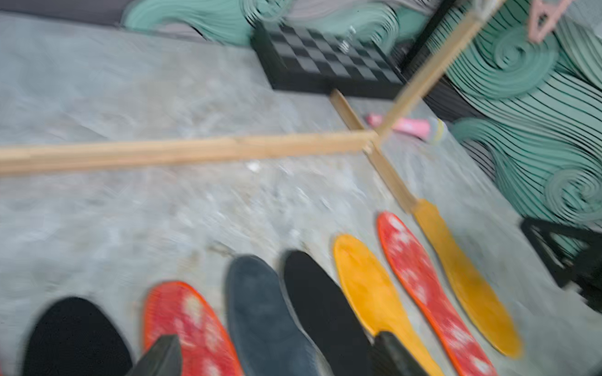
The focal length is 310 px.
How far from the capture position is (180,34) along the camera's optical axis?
23.01 inches

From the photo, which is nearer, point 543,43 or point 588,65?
point 588,65

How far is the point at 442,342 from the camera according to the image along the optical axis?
0.410 meters

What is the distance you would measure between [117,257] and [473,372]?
429 millimetres

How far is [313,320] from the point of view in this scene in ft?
1.143

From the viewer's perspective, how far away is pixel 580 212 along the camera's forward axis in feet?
2.189

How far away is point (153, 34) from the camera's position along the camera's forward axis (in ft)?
1.741

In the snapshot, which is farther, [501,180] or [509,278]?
[501,180]

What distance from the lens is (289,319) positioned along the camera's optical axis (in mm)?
339

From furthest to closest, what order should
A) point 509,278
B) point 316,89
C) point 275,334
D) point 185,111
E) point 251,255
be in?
1. point 316,89
2. point 509,278
3. point 185,111
4. point 251,255
5. point 275,334

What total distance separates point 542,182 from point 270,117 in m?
0.604

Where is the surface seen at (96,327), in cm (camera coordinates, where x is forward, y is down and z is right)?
(26.2, 11.5, -18.1)

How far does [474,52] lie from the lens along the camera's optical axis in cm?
78.5

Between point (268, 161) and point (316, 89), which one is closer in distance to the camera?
point (268, 161)

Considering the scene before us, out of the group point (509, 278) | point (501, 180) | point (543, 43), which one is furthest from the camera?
point (501, 180)

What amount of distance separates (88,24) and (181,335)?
0.547 metres

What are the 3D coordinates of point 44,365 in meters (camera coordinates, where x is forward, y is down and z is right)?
(0.233, 0.132, -0.206)

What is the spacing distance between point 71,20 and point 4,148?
0.337 meters

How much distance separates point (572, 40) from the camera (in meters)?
0.644

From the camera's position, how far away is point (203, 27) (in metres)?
0.610

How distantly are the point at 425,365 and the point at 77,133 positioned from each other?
493mm

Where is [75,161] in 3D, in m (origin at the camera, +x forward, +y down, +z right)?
(0.328, -0.028, -0.259)

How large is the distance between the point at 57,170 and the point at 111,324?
0.589ft
